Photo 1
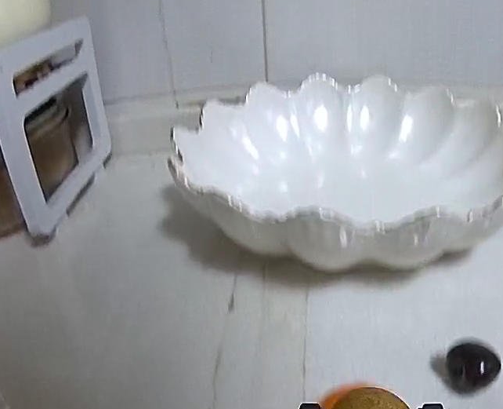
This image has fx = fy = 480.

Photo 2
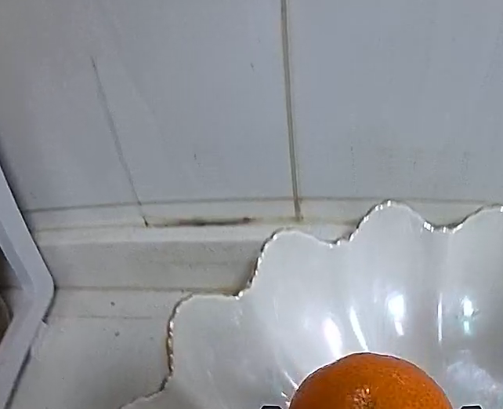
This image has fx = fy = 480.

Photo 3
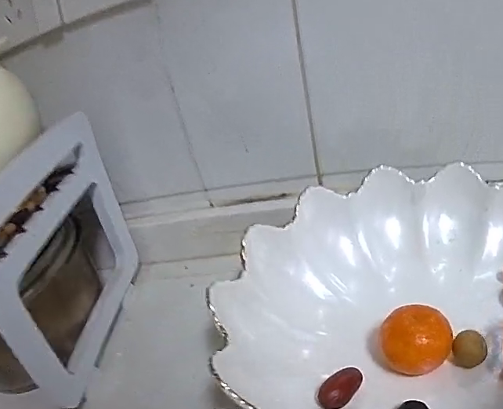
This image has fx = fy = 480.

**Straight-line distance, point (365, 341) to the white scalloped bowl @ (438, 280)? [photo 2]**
54mm

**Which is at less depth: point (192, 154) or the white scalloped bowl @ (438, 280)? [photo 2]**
the white scalloped bowl @ (438, 280)

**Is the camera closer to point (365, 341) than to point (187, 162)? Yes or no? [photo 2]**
yes

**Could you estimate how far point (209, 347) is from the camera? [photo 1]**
274mm

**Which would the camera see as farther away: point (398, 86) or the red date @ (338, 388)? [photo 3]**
point (398, 86)

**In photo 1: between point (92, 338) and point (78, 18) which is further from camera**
point (78, 18)

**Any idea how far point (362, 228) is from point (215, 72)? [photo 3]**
174mm

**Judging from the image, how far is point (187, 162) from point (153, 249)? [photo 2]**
65mm

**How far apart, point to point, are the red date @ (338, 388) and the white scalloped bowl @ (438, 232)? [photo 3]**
163mm

